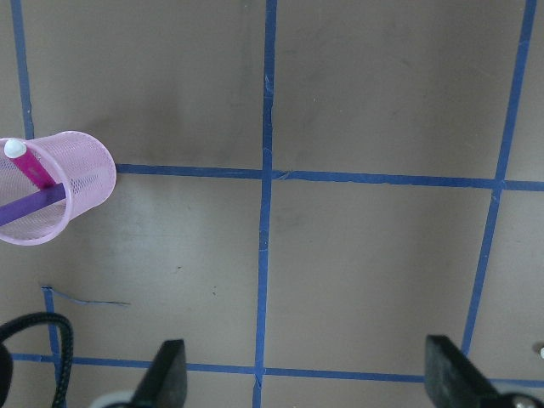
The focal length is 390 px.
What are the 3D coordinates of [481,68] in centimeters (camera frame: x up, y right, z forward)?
(12.8, 19.7, 37.7)

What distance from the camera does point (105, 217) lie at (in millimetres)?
427

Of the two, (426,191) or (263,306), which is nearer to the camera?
(426,191)

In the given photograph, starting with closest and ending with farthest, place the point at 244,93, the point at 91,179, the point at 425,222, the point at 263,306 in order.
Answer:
1. the point at 91,179
2. the point at 244,93
3. the point at 425,222
4. the point at 263,306

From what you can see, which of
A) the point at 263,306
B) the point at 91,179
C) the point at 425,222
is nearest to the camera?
the point at 91,179

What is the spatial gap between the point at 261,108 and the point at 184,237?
0.535ft

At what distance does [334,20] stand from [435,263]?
0.901 feet

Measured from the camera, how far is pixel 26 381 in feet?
1.597

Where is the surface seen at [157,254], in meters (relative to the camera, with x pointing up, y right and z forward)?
(-0.059, -0.133, 0.438)

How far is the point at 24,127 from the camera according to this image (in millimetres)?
403

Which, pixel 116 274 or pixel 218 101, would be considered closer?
pixel 218 101

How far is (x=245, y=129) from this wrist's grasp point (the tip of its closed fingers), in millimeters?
277

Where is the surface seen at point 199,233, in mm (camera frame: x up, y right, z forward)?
(-35, -85, 430)

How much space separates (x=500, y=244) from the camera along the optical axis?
0.425 meters

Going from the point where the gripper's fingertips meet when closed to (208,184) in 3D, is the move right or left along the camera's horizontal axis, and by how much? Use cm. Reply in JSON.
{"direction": "left", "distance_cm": 8.3}

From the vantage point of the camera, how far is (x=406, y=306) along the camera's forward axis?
448mm

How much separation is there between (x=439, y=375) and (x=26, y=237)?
343 millimetres

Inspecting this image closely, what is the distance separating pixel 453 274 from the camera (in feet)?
1.431

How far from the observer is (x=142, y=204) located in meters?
0.423

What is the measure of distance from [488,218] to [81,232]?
0.441m

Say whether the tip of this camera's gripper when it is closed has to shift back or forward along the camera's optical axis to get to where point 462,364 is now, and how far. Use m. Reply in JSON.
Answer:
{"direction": "back", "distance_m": 0.038}

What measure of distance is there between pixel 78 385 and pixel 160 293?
0.172 m

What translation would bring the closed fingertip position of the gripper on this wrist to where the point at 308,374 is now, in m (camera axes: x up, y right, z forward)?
(-0.149, 0.027, 0.315)

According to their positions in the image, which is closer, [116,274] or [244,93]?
[244,93]

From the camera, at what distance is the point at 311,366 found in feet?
1.549

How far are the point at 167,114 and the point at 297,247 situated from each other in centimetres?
19.5

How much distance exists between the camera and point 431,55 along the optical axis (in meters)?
0.376
